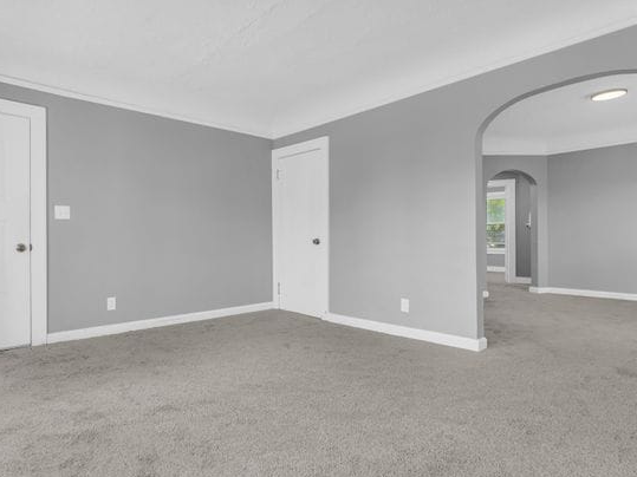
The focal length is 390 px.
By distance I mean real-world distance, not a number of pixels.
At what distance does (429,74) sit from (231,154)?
7.83 ft

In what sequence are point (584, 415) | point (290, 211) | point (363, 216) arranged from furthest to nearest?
point (290, 211)
point (363, 216)
point (584, 415)

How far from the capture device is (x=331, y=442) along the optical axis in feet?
5.73

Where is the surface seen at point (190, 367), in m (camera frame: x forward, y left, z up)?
(2.76, 0.91, -0.92)

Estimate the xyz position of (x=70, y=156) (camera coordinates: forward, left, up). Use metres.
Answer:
(3.49, 2.23, 0.74)

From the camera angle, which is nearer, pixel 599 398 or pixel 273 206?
pixel 599 398

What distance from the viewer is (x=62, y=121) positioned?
3.45 metres

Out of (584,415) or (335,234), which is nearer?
(584,415)

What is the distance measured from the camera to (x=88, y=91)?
11.7 ft

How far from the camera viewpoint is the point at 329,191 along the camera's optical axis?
14.3 feet

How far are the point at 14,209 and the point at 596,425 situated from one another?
425 centimetres

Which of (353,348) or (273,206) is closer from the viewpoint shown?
(353,348)

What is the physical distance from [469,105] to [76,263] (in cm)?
368

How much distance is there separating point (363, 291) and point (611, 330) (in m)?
2.48

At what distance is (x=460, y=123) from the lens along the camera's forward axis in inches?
127

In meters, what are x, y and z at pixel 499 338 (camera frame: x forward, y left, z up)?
(3.57, -1.65, -0.91)

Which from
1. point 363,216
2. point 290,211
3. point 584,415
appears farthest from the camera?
point 290,211

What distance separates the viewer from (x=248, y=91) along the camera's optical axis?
3.98m

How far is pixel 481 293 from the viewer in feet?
10.8

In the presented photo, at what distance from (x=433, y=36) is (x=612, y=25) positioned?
1.09 meters

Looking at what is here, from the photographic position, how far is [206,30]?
2.77m

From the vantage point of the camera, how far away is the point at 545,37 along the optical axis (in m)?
2.73

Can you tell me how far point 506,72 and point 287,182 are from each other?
2.66 m
